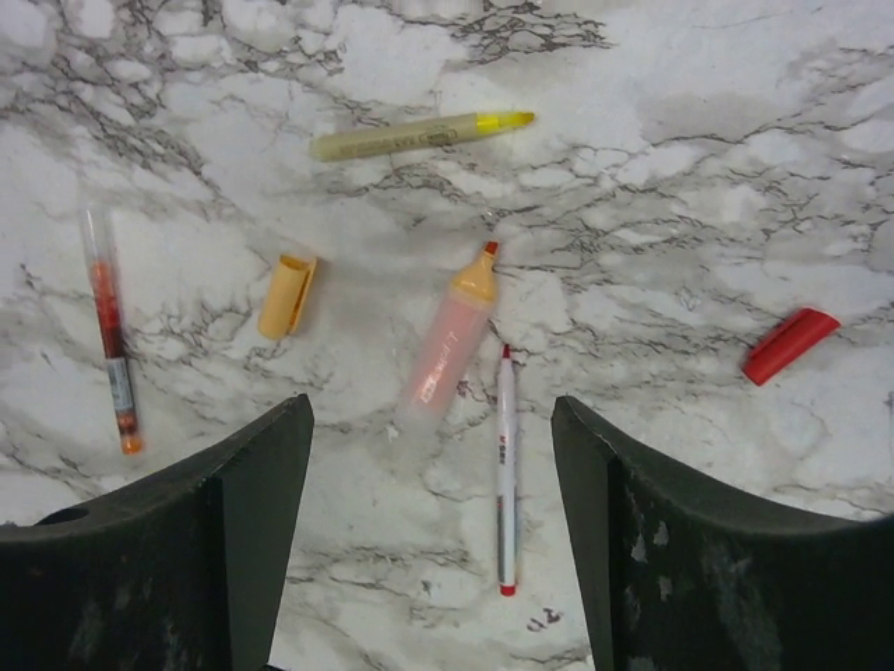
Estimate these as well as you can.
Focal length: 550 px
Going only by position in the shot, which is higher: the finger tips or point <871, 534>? The finger tips.
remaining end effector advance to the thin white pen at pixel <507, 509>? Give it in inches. 1.3 inches.
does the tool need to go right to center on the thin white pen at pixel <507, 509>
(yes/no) Yes.
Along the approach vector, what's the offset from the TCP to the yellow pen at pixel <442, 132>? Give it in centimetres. 15.0 centimetres.
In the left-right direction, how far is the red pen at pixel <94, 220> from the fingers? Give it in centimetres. Left 19.2 centimetres.
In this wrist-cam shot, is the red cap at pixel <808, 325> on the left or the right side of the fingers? Right.
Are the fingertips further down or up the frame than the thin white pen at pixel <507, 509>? Up.
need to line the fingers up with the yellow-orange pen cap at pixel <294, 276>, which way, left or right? Left.
